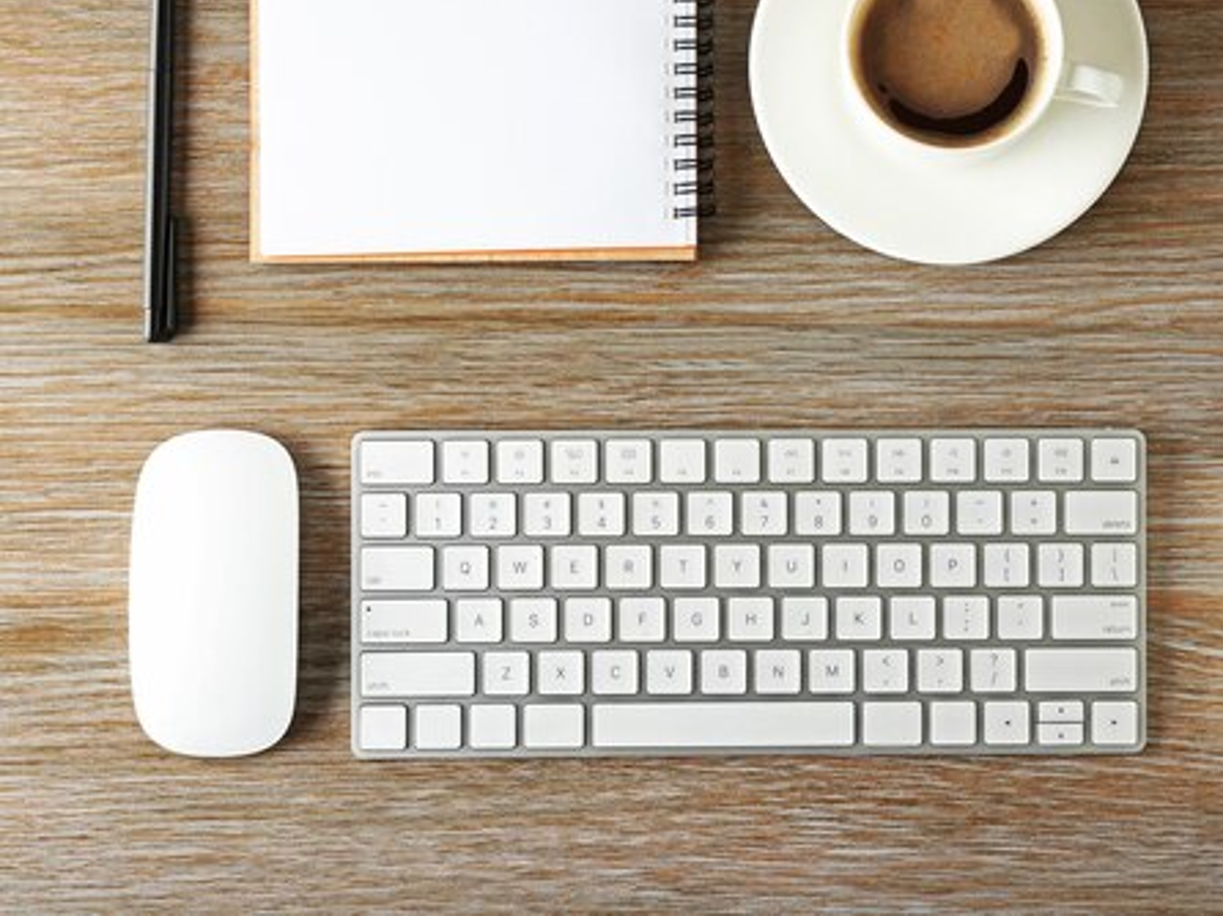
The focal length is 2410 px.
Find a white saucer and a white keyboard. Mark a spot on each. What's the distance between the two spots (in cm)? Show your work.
White saucer: pixel (947, 182), depth ≈ 84.3 cm
White keyboard: pixel (747, 591), depth ≈ 85.9 cm
Gap in the image plane ≈ 16.1 cm
Depth gap = 85.9 - 84.3 = 1.6 cm
Total distance = sqrt(gap in the image plane^2 + depth gap^2) = sqrt(16.1^2 + 1.6^2) = 16.2 cm
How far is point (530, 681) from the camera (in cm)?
85.6
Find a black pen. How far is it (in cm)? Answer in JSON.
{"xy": [160, 168], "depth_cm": 85.5}
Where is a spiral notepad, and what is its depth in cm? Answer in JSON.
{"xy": [481, 111], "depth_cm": 85.7}
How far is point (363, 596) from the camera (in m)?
0.85
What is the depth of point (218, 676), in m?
0.84
